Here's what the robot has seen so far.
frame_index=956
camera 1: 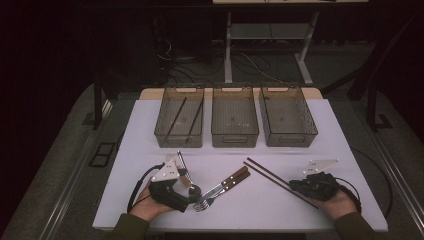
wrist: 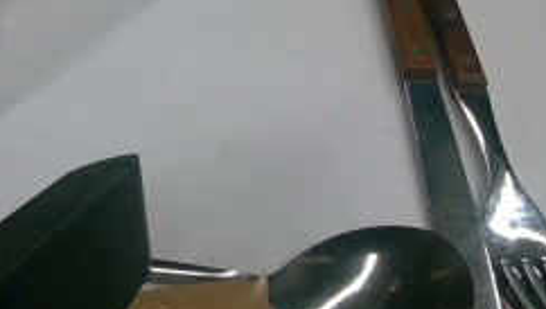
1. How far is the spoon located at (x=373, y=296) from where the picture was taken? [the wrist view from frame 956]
11.9 cm
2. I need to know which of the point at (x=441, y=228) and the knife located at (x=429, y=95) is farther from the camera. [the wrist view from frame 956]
the knife located at (x=429, y=95)
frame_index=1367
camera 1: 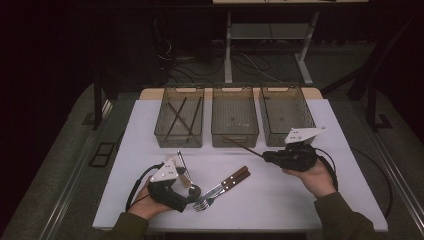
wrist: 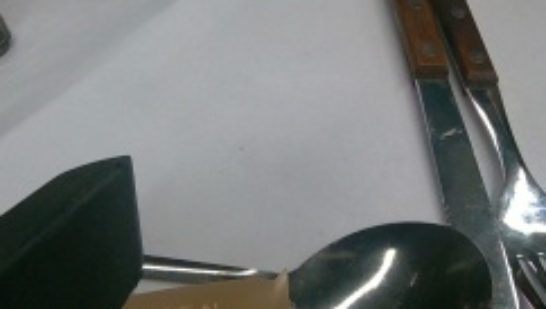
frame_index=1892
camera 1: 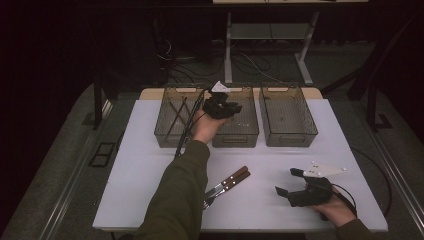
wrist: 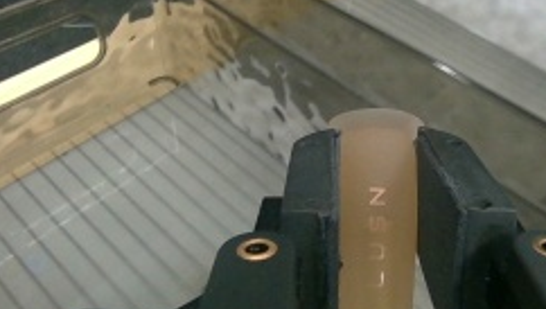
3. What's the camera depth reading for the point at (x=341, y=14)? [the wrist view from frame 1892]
22.4 cm
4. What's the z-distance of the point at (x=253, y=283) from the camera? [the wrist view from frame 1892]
6.3 cm
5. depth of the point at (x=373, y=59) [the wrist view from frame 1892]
22.4 cm
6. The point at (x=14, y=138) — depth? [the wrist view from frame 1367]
16.6 cm
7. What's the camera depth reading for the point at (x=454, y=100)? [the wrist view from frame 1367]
16.6 cm
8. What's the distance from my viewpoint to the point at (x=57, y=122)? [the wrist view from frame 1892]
26.3 cm
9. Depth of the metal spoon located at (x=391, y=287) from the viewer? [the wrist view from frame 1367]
12.1 cm
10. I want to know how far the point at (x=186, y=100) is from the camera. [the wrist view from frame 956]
17.2 cm
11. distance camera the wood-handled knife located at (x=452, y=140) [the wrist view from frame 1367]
15.6 cm
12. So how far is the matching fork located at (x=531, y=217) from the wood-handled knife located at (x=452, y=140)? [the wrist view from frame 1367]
3.4 cm
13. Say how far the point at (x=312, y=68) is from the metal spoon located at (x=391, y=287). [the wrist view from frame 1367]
9.3 cm
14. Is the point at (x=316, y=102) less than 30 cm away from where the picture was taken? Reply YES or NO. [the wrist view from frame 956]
YES
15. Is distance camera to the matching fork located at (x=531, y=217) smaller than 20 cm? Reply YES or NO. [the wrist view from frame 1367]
YES
